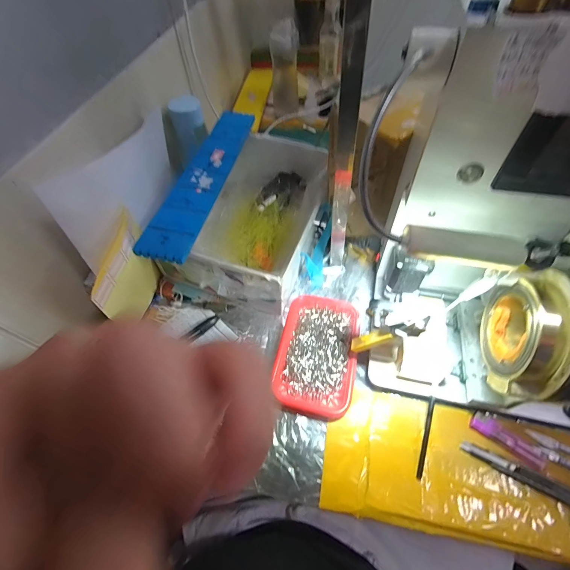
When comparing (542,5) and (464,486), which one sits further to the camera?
(464,486)

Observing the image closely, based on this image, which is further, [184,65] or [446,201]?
[184,65]

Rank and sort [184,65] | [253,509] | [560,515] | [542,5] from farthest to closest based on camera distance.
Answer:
[184,65], [253,509], [560,515], [542,5]

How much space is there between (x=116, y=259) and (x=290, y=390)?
27.1 centimetres

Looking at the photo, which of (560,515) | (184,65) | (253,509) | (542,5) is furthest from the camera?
(184,65)

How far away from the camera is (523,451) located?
0.337 m

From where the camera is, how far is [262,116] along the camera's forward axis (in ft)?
2.754

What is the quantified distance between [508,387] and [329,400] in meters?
0.199

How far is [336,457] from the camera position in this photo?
0.351 m

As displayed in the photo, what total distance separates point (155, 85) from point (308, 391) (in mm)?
548

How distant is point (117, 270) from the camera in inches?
13.67

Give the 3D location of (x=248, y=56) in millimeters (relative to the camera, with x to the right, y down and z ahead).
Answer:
(-115, -723, 933)

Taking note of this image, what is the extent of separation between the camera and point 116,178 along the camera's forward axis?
0.375 m

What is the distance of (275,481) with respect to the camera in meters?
0.343

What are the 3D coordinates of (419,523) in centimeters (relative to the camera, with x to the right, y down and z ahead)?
(14.7, 26.0, 32.0)

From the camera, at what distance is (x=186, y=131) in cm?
55.1

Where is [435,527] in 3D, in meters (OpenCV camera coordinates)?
(0.163, 0.262, 0.318)

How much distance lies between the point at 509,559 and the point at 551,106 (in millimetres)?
580

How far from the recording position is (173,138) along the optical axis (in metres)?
0.556

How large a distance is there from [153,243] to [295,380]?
0.260 meters

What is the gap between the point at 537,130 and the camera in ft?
0.757

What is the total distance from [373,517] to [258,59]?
1.264 m

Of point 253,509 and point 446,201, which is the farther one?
point 253,509
